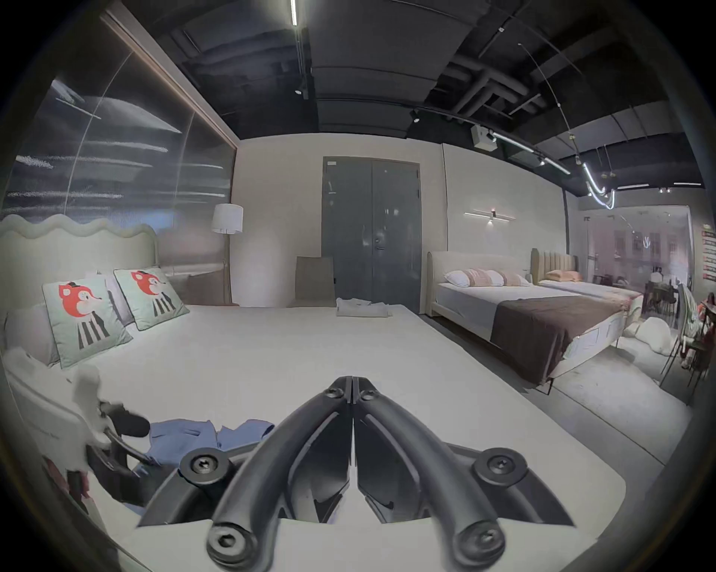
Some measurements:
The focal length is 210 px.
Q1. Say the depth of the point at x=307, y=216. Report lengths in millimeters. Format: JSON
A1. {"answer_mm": 2764}

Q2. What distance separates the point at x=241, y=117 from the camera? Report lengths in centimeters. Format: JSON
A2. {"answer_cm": 241.5}

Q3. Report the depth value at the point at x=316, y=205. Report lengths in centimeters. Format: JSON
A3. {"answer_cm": 275.9}

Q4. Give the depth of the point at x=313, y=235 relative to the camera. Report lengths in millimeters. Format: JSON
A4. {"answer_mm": 2807}

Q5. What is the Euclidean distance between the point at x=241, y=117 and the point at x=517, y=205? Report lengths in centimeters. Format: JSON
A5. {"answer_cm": 512.8}

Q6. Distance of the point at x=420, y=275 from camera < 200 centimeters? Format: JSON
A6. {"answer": false}

